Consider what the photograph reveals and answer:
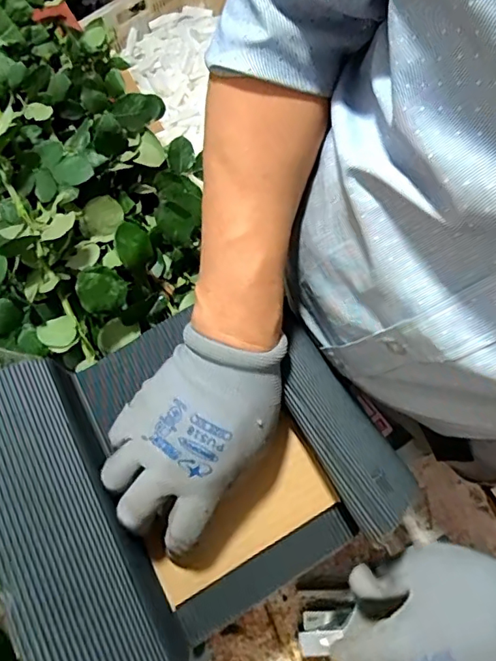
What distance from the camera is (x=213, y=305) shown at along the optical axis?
13.20 inches

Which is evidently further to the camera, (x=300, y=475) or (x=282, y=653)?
(x=282, y=653)

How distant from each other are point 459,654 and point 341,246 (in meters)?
0.268

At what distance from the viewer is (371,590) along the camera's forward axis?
417 mm

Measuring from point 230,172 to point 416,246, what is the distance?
0.419ft

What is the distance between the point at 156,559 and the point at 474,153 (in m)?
0.339

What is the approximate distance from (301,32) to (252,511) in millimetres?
327

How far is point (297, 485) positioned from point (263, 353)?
0.116 metres

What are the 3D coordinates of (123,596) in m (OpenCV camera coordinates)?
(-0.075, 0.154, 0.335)

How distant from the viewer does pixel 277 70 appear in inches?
11.15

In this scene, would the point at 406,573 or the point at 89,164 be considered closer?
the point at 406,573

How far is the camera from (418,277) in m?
0.265

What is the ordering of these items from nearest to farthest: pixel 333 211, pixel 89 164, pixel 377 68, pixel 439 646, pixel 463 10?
1. pixel 463 10
2. pixel 377 68
3. pixel 333 211
4. pixel 439 646
5. pixel 89 164

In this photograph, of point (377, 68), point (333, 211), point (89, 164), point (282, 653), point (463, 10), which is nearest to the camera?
point (463, 10)

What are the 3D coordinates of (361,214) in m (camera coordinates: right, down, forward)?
(0.062, -0.065, 0.272)

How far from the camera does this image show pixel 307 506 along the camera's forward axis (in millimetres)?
398

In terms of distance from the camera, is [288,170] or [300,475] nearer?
[288,170]

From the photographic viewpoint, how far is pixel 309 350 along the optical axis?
0.395 meters

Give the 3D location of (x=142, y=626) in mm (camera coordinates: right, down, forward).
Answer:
(-62, 168, 332)

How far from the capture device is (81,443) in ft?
1.211

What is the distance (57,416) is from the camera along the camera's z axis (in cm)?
36.7

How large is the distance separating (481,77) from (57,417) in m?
0.327

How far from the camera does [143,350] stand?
433mm
